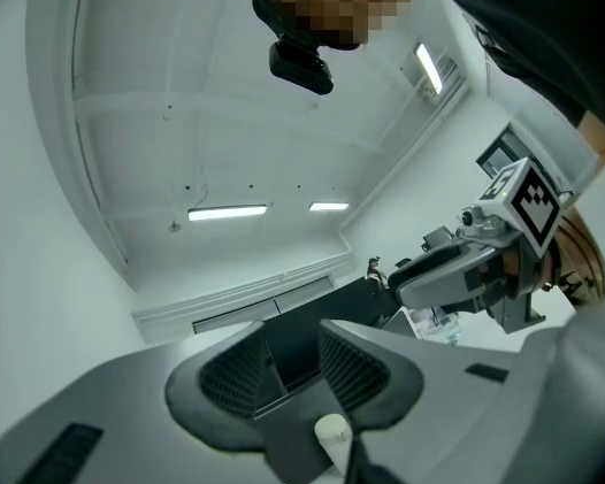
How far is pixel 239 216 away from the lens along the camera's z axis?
324.8 centimetres

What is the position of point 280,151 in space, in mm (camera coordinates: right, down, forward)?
(-348, -1485, 2634)

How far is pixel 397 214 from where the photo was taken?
3.930 m

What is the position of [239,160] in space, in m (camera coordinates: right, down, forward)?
(-0.931, -1.241, 2.384)

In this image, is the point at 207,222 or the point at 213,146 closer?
the point at 213,146

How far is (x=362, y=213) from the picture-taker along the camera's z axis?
4631mm

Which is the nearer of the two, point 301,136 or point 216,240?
point 301,136

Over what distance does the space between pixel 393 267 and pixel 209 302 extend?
13.602 feet

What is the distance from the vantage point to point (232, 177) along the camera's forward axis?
2.560 meters

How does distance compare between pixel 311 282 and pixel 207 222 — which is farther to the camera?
pixel 311 282

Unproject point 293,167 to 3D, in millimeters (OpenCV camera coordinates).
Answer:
(-145, -1380, 3063)

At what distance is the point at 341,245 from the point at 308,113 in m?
3.535

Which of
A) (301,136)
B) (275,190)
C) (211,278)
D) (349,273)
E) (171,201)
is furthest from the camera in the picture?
(349,273)

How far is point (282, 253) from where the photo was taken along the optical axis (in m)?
3.947

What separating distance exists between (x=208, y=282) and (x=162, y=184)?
180.3 cm

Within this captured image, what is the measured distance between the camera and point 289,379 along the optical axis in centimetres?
47.1

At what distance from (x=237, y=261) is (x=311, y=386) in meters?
3.259

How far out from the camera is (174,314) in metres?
2.370

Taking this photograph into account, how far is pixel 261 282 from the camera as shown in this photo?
10.369 ft

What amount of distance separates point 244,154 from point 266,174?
1.932 ft

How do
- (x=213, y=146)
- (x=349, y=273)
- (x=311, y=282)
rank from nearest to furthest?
(x=213, y=146), (x=311, y=282), (x=349, y=273)

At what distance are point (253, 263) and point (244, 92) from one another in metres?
2.927

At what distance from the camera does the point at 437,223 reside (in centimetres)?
327.8
